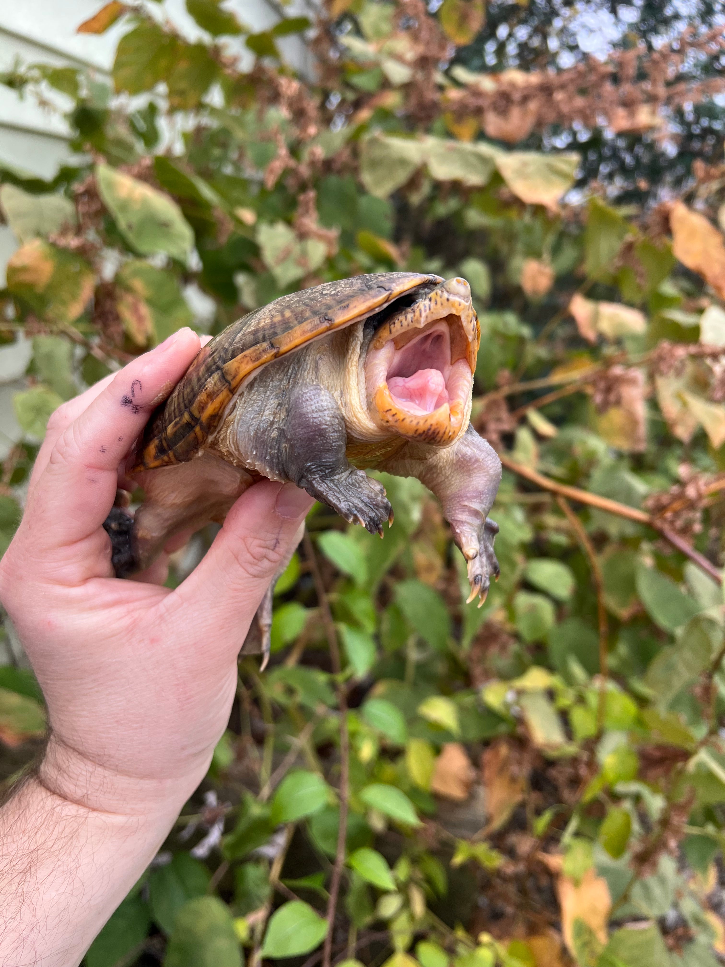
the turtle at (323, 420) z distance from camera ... 19.1 centimeters
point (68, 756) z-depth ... 22.1 centimeters
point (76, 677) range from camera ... 21.4 centimeters
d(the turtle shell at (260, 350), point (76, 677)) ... 10.9 centimeters
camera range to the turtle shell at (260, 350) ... 19.4 centimeters
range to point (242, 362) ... 19.5 centimeters
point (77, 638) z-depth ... 21.0 centimeters
